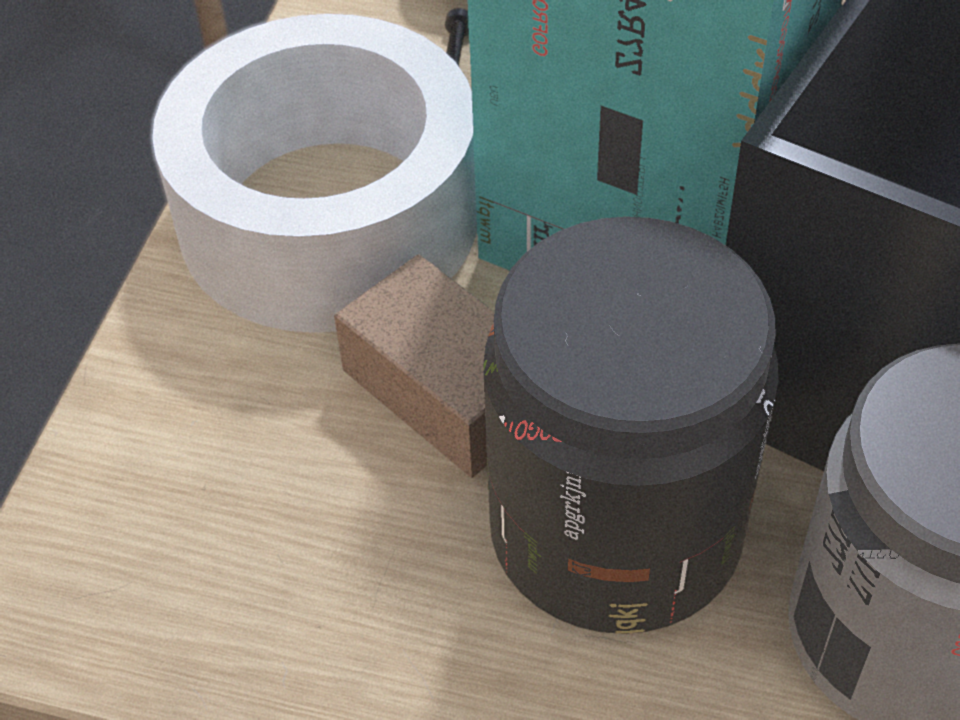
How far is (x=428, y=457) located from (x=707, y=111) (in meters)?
0.140

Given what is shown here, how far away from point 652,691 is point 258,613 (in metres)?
0.117

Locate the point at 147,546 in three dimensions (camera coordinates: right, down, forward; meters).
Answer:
(-0.102, 0.057, 0.454)

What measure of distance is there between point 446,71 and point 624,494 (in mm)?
202

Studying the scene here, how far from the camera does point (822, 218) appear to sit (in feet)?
1.274

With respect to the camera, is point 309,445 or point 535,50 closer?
point 535,50

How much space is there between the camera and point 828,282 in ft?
1.325

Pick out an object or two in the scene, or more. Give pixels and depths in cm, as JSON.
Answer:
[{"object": "jar", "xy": [626, 420], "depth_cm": 35.2}]

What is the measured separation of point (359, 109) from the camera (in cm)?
54.6

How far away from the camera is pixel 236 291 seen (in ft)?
1.636

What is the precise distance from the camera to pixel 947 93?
22.26 inches

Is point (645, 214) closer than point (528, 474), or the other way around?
point (528, 474)

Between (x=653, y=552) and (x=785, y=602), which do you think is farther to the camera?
(x=785, y=602)

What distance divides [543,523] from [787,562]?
3.66 inches

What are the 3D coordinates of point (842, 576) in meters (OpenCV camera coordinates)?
(0.091, 0.054, 0.372)

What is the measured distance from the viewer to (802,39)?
426mm

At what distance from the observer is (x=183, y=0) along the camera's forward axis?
184.4cm

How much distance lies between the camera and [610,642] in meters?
0.430
